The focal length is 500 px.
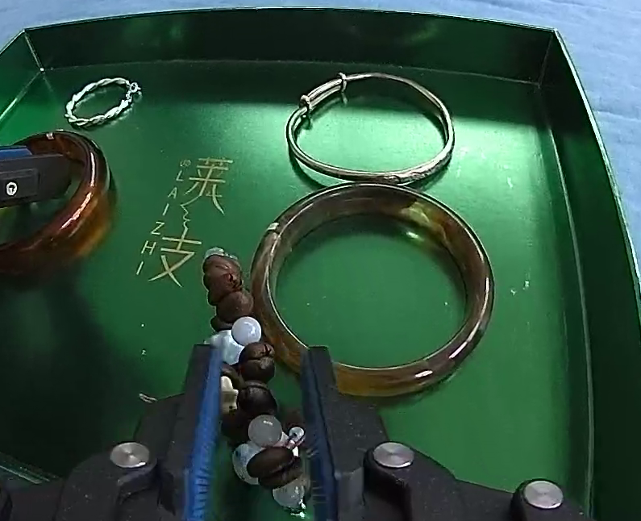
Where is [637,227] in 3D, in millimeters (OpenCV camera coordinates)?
(131, -11, 174)

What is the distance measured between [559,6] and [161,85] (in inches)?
10.82

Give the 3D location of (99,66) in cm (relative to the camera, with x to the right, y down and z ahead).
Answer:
(-12.6, -11.2, 25.2)

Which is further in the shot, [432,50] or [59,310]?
[432,50]

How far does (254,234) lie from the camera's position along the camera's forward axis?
0.178 metres

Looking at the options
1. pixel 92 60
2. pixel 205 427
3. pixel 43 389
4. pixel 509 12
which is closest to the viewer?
pixel 205 427

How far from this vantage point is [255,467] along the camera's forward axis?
11.0cm

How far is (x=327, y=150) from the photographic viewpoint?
202 millimetres

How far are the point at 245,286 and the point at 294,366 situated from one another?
36mm

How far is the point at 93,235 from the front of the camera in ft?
0.593

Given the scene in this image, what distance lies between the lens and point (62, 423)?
0.138 meters

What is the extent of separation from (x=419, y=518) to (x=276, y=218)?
13.2 cm

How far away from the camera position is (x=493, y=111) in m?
0.212

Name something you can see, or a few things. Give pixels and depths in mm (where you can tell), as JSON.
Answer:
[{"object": "shiny green tray", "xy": [602, 245], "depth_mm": 146}, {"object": "brown-and-pale beaded bracelet", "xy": [260, 406]}]

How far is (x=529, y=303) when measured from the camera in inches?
6.21

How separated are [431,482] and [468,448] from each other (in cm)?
6.7

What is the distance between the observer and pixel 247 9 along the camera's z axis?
21.8cm

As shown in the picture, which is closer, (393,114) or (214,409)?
(214,409)
